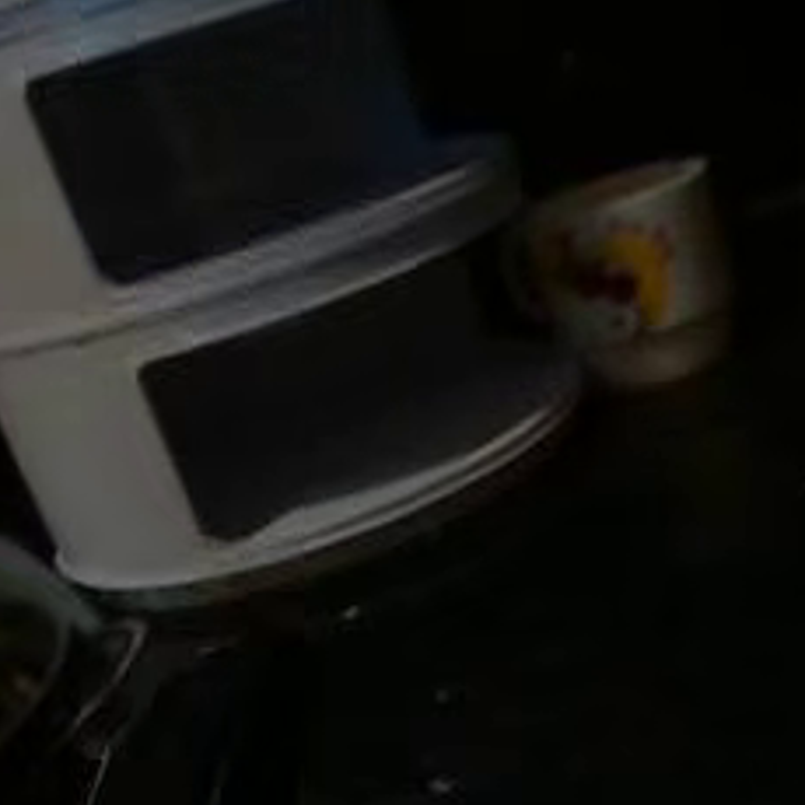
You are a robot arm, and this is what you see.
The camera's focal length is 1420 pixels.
> How wide do my fingers need to spread to hold the small printed mug located at (624, 260)?
1) 31 cm 2) 4 cm 3) 8 cm 4) 16 cm
3
> Compute the depth of the small printed mug located at (624, 260) in camera coordinates.
1) 95 cm 2) 58 cm
2
